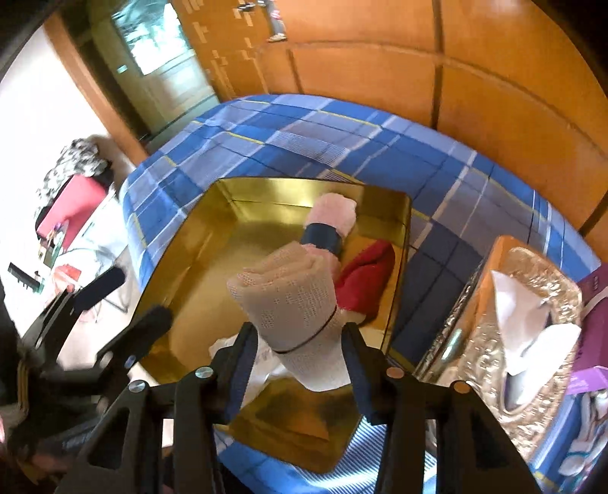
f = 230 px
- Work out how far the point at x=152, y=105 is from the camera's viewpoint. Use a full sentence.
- The point at x=152, y=105 sits 212.6 cm from the camera.
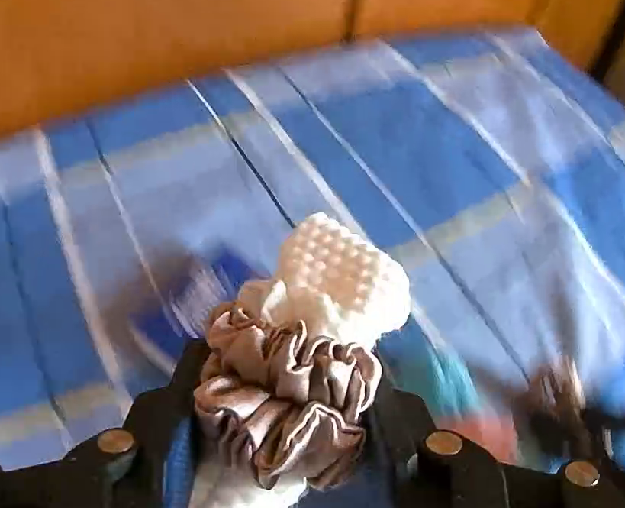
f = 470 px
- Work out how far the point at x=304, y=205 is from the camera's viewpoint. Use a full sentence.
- The point at x=304, y=205 sits 31.7 cm from the camera.
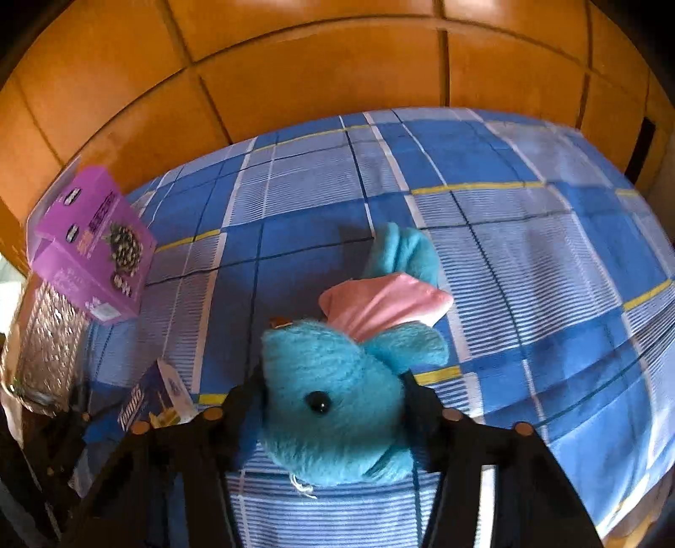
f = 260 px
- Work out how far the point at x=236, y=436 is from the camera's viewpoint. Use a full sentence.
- The point at x=236, y=436 sits 6.5 cm from the camera.
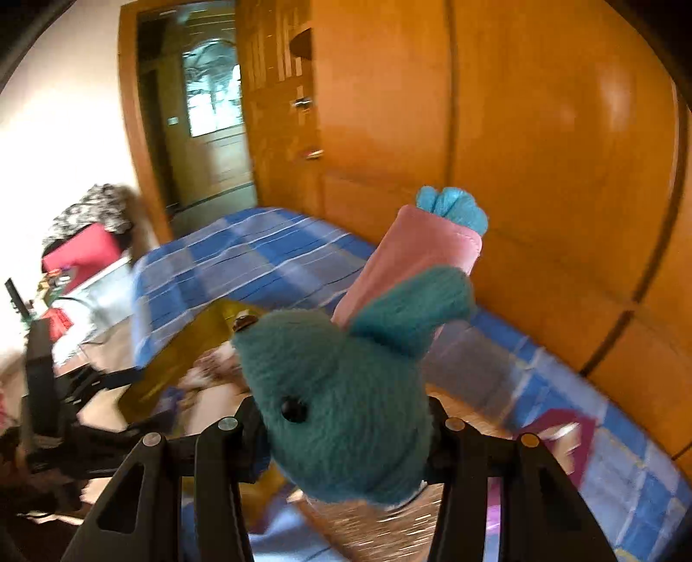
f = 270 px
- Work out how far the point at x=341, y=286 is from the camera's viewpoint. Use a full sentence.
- The point at x=341, y=286 sits 51.2 cm from the camera.
